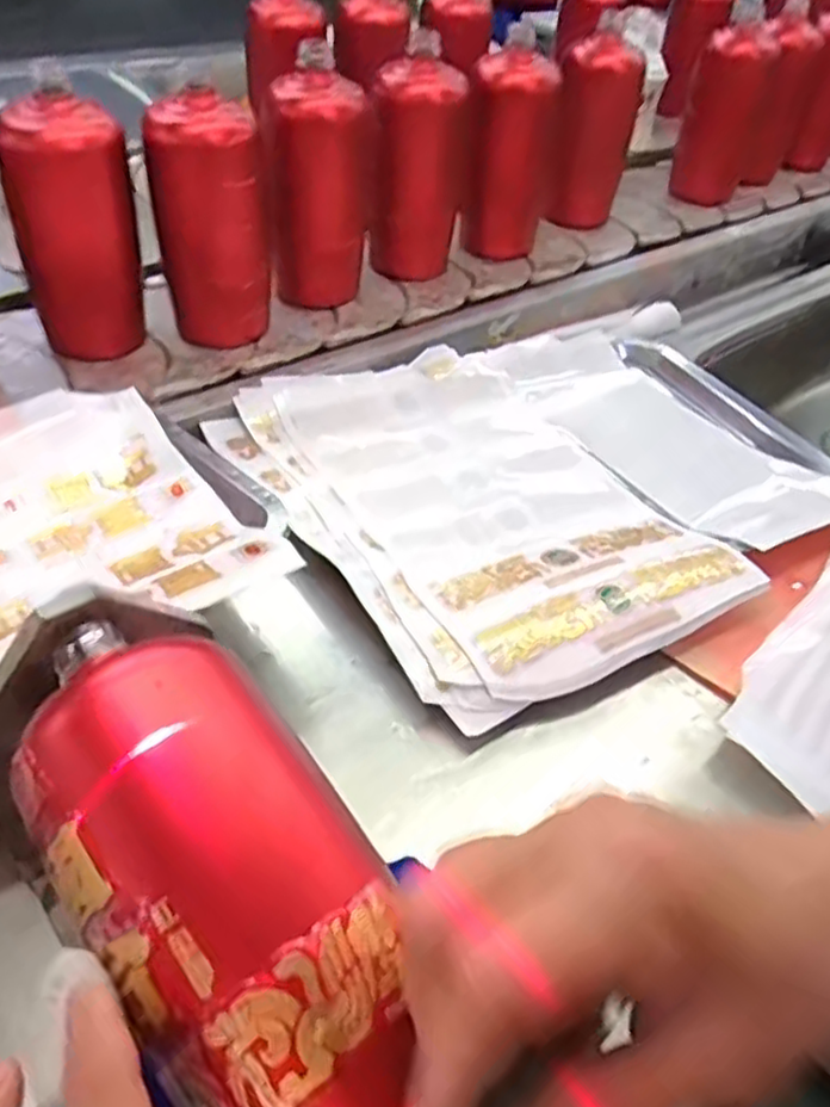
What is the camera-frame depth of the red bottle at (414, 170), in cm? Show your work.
Edges: (422, 29), (420, 281)
True size across the line of sight: about 22.2 cm
Size in the image = sqrt((422 - 420)^2 + (281 - 29)^2) = 252 px
Focal length: about 820 px
Depth = focal length * true size / size in the image = 820 * 22.2 / 252 = 72.2 cm
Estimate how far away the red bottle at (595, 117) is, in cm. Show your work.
Edges: (607, 28), (585, 230)
True size across the line of sight: about 20.6 cm
Size in the image = sqrt((607 - 585)^2 + (230 - 28)^2) = 203 px
Depth = focal length * true size / size in the image = 820 * 20.6 / 203 = 83.2 cm
